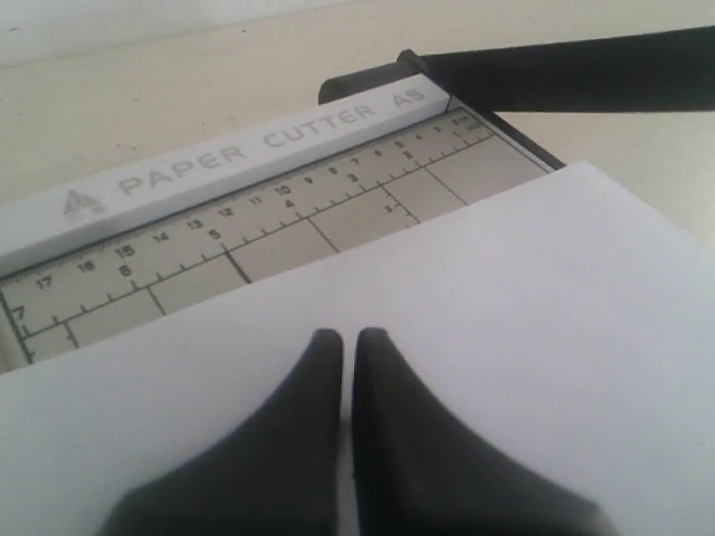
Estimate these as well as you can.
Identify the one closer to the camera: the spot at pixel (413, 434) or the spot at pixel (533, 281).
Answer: The spot at pixel (413, 434)
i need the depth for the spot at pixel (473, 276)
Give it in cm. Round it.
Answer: About 16 centimeters
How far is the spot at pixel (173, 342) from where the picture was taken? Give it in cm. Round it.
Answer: About 13 centimeters
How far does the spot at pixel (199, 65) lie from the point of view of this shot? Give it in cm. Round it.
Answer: About 28 centimeters
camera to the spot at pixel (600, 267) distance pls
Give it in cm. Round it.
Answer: About 17 centimeters
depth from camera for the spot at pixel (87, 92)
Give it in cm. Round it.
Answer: About 25 centimeters
